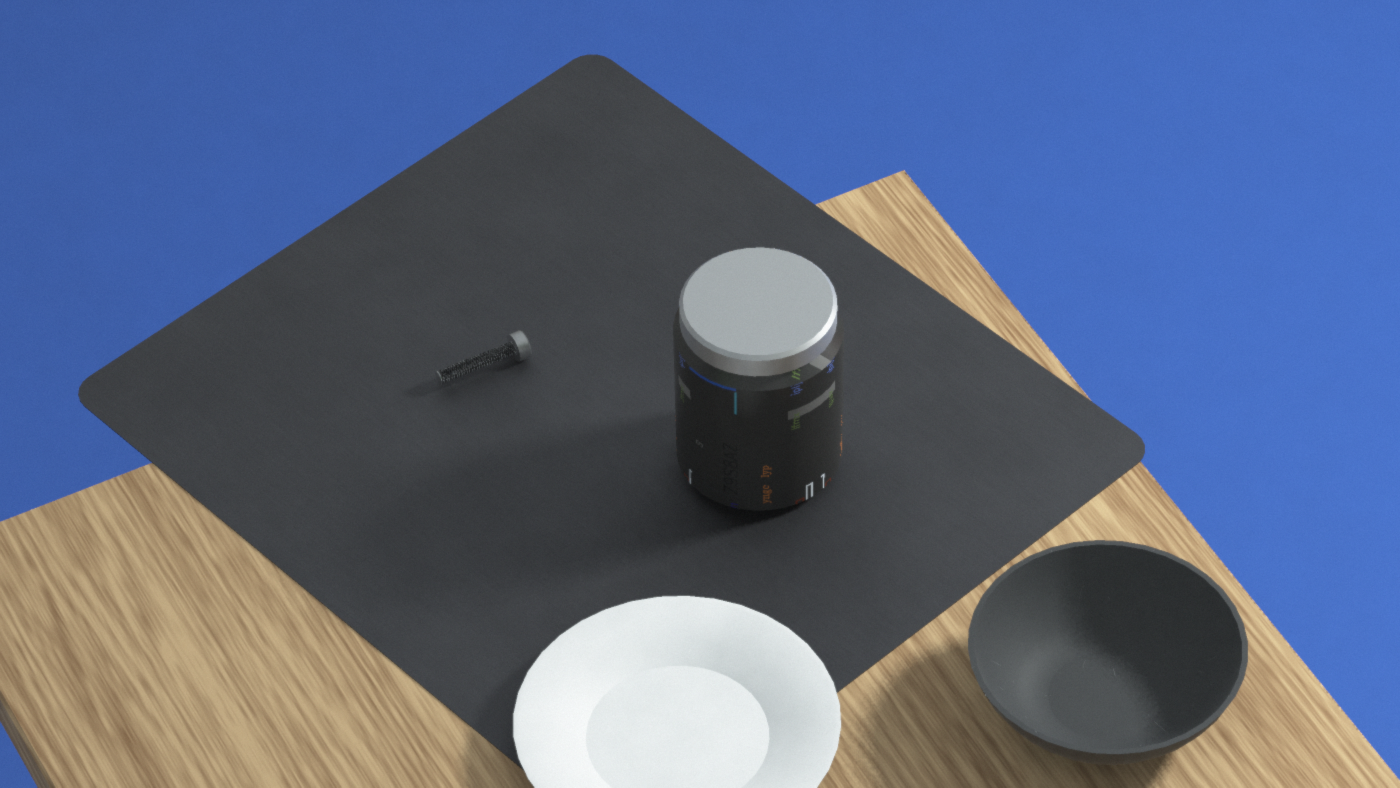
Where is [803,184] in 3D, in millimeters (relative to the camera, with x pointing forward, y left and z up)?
(3535, -75, 151)

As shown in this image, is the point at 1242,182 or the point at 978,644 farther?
the point at 1242,182

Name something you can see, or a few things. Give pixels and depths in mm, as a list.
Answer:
- plate (677, 701): 2415 mm
- jar (758, 379): 2432 mm

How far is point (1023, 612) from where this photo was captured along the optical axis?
2427 millimetres

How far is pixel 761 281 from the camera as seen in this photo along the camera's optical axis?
8.059 feet

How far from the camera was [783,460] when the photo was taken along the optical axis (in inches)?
97.33

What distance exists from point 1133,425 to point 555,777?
3.527 feet

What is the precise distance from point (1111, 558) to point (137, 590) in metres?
0.49

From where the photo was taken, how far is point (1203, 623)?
2.42 m

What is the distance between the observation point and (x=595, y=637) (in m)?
2.43

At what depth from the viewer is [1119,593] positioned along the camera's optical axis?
2.44 metres

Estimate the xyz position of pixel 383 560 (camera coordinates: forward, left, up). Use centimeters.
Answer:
(248.6, 16.0, -8.4)

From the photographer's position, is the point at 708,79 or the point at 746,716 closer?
the point at 746,716

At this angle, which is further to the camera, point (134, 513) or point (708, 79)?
point (708, 79)

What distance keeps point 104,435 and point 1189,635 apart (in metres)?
1.16

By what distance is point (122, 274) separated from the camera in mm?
3483

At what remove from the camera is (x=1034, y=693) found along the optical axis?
2.42 metres

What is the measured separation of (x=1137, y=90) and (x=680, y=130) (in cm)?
96.1
